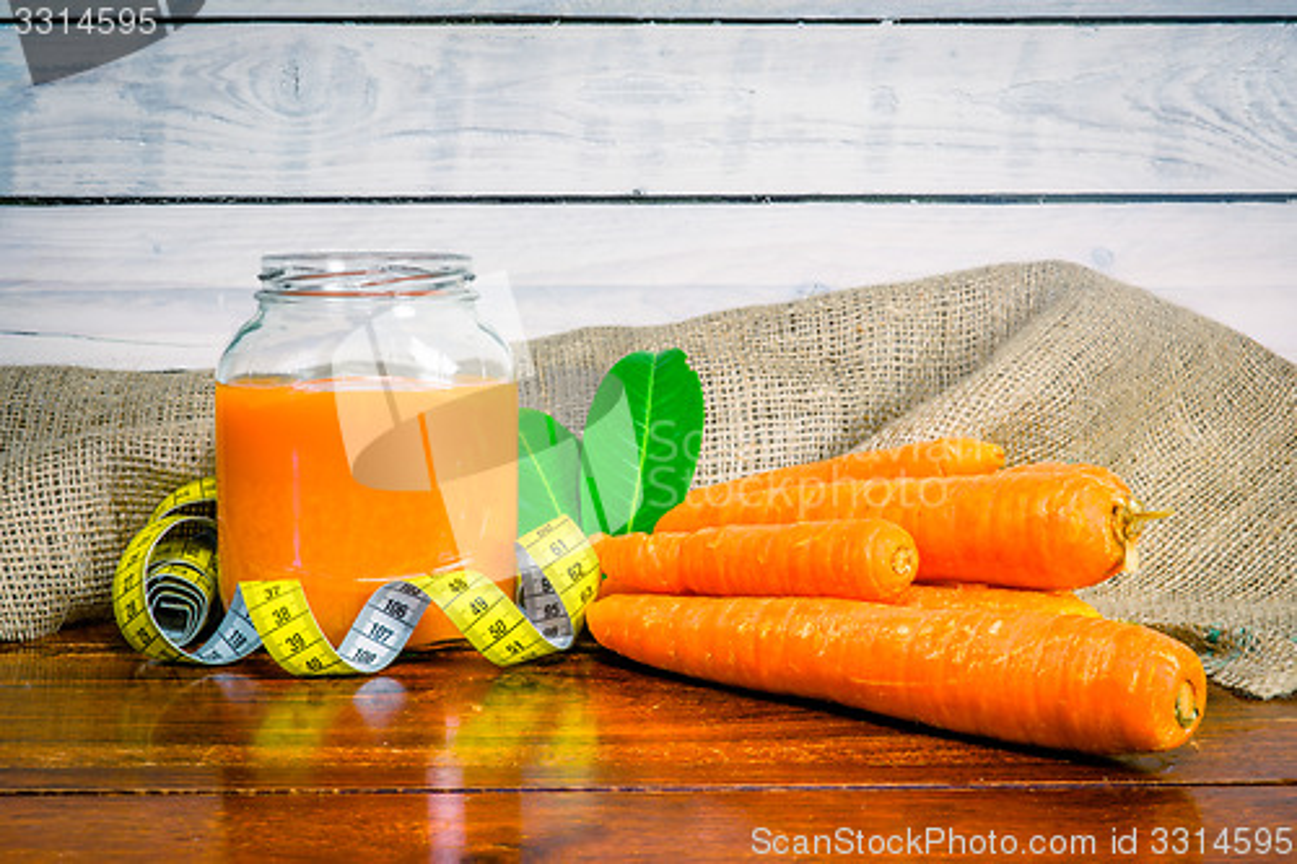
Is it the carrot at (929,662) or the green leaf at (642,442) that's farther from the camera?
The green leaf.

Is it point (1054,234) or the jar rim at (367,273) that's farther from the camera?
Point (1054,234).

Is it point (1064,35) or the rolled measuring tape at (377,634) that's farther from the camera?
Point (1064,35).

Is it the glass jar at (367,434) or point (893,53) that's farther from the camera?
Point (893,53).

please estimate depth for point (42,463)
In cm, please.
~75.4 cm.

